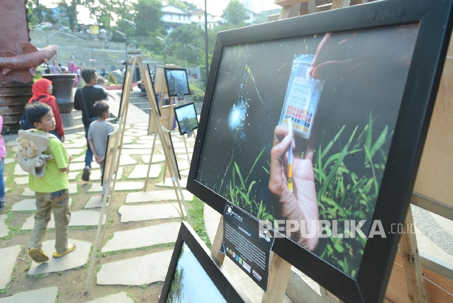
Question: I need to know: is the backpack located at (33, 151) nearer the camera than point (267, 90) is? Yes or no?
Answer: no

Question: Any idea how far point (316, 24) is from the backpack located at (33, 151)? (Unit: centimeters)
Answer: 193.1 centimeters

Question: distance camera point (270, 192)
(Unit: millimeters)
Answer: 1180 millimeters

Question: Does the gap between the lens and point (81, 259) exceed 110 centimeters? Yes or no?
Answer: yes

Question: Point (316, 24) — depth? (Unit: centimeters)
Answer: 111.4 centimeters

